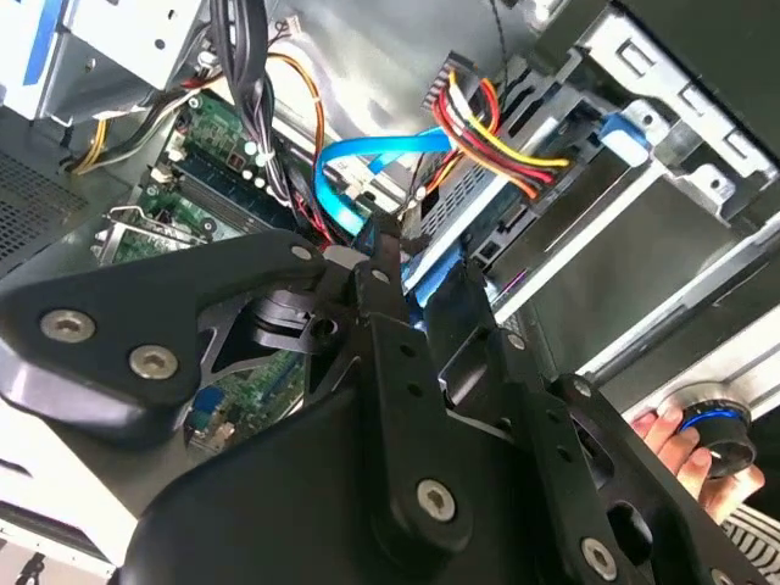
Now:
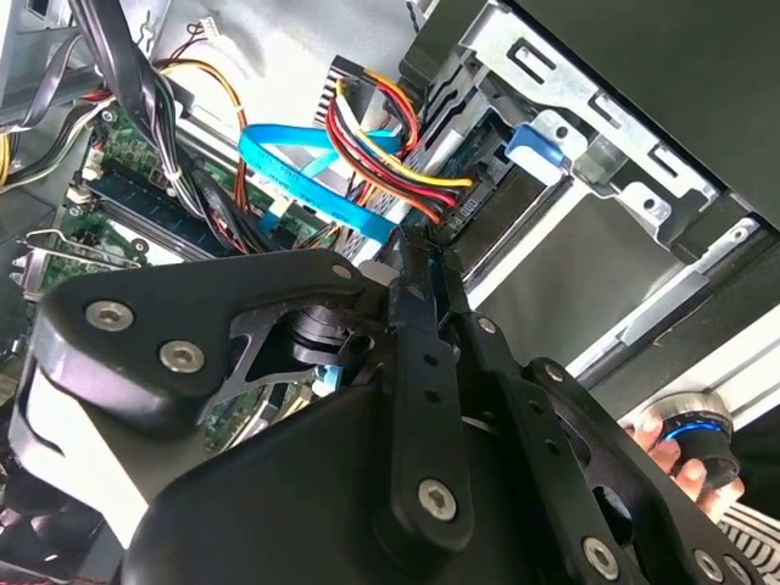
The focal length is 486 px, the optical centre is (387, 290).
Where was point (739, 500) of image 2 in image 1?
[749, 499]
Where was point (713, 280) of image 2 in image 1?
[769, 250]
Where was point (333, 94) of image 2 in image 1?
[445, 84]
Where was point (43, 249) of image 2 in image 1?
[124, 223]
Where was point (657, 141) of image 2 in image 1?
[732, 128]
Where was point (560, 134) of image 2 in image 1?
[646, 122]
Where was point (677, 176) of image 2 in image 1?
[745, 158]
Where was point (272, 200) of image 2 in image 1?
[348, 184]
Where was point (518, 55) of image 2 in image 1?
[624, 53]
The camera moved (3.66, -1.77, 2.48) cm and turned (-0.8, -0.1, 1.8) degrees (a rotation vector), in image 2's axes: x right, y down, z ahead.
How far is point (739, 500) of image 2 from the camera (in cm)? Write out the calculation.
Same point in image 1: (749, 499)
Lens distortion: small
Without the rotation = (749, 499) rotated by (0.8, 0.1, -1.8) degrees = (755, 480)
Shift in y = 480 - 500 = -20 px
Pixels from centre = 480 - 290 = 190 px
Depth = (focal length · move down - pixels from centre · move ahead) / shift = (486 · (-1.77) - 190 · 2.48) / (-20) = (-860.22 - 471.2) / (-20) = -1331.42 / (-20) = 66.6 cm
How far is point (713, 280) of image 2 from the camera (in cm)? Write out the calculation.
Same point in image 1: (769, 250)
Lens distortion: small
Without the rotation = (769, 250) rotated by (0.8, 0.1, -1.8) degrees = (769, 231)
Shift in x = 769 - 713 = 56 px
Pixels from centre = 769 - 387 = 382 px
Depth = (focal length · move right - pixels from centre · move ahead) / shift = (486 · 3.66 - 382 · 2.48) / 56 = (1778.76 - 947.36) / 56 = 831.4 / 56 = 14.8 cm
